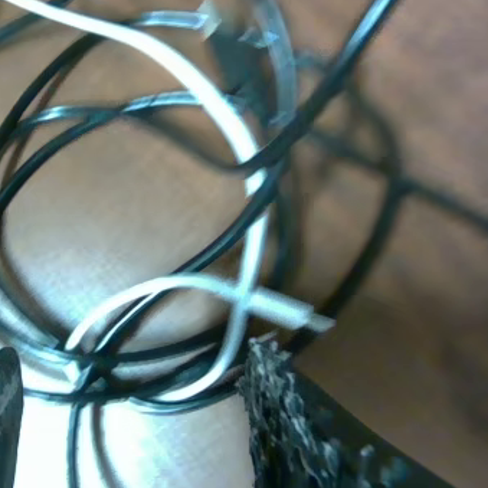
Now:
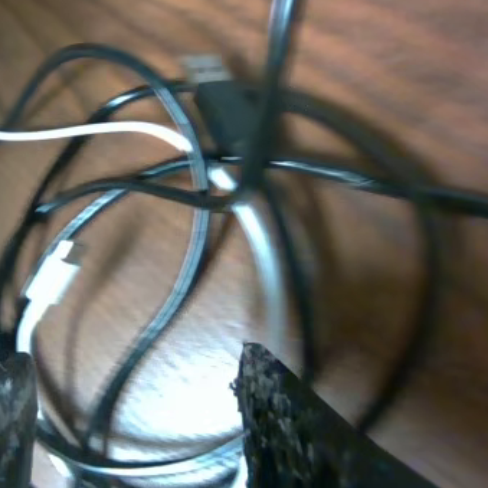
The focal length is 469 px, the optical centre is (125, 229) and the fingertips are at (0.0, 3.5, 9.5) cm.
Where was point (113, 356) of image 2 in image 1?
[71, 250]
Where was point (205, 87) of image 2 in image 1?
[218, 37]
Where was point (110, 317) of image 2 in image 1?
[77, 217]
